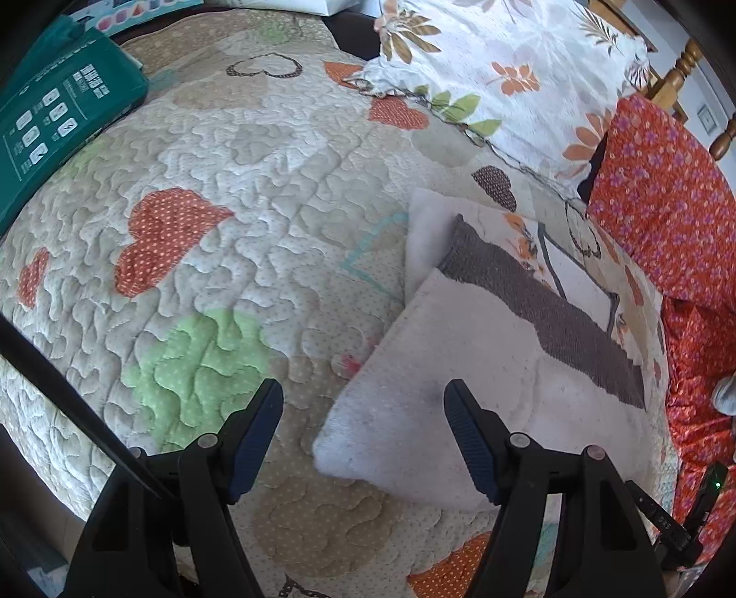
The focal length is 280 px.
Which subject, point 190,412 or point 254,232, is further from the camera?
point 254,232

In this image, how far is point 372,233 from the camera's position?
21.3 centimetres

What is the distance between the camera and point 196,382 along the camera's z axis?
12.5cm

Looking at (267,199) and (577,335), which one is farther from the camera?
(577,335)

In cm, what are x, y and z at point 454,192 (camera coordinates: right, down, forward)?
(9.6, -12.2, 27.3)

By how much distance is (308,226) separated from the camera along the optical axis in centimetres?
19.4

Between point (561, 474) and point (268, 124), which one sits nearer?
point (561, 474)

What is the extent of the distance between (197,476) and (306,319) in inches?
4.53

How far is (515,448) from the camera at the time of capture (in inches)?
2.64

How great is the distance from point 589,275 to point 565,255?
0.169 feet

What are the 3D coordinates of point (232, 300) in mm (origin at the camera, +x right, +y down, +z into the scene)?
(-75, -4, 150)

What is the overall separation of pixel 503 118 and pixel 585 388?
0.359m

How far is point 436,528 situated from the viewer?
13.1cm

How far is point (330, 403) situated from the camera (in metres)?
0.145

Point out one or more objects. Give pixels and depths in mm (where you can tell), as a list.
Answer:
- floral pillow [506, 78]
- teal package [51, 134]
- grey knit band [543, 308]
- orange flowered cloth [663, 198]
- small pale pink garment [491, 353]: 157 mm
- heart-patterned quilt [258, 221]: 178 mm

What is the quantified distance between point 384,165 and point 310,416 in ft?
0.763

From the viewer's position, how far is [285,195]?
0.196 metres

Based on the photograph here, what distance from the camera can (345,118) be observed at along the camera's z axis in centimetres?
26.1
